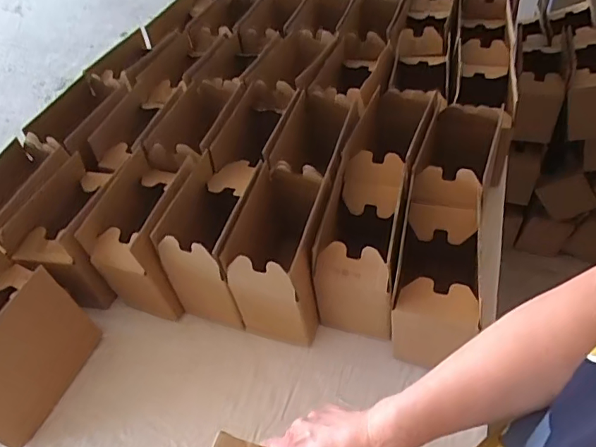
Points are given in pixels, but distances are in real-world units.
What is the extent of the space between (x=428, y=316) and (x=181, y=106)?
63.2 centimetres

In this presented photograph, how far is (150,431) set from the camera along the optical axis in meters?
0.661

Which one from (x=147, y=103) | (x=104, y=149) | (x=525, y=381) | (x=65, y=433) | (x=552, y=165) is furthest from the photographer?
(x=552, y=165)

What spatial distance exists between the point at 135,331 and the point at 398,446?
0.517 meters

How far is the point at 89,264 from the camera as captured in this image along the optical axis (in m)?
0.730

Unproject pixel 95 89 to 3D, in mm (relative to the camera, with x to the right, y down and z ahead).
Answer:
(-423, -280, 1016)

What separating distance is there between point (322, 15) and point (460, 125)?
0.610m

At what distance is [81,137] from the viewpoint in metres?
0.841

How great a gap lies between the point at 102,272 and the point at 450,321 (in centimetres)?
50.6

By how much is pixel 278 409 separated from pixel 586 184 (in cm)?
115.8

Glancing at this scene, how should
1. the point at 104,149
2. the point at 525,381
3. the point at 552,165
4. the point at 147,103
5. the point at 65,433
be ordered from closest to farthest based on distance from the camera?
the point at 525,381, the point at 65,433, the point at 104,149, the point at 147,103, the point at 552,165

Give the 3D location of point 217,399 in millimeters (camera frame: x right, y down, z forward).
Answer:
(-113, 248, 684)

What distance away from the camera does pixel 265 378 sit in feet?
2.269

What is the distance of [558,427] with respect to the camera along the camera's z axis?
0.327m

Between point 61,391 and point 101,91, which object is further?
point 101,91

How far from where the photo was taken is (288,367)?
2.298ft

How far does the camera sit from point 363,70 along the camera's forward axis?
3.335ft

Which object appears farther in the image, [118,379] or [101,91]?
[101,91]

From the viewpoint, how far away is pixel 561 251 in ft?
5.166

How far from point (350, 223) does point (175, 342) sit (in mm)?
334

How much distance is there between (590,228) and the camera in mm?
1485

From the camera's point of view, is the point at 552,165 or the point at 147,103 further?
the point at 552,165

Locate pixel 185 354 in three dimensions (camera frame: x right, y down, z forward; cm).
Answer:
(-17.2, 19.9, 73.9)
